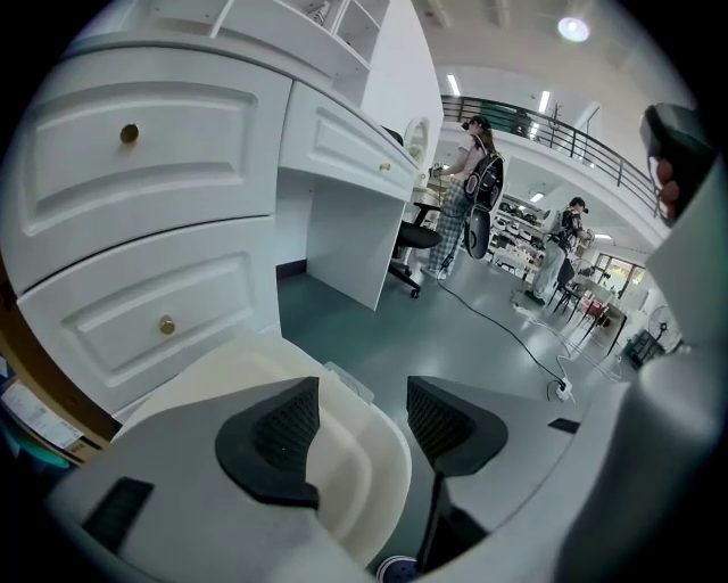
sensor-to-point at (502,276) distance (millimetres): 2668
the point at (241,294) observed depth (millimetres): 268
the point at (470,375) range from camera (millimetres): 743
range to the point at (299,428) (millimetres): 67
closest between the point at (480,303) and the point at (367,285): point at (367,285)
sensor-to-point at (510,356) distance (millimetres): 893
real distance the point at (470,375) to the point at (241,294) (millimetres): 987
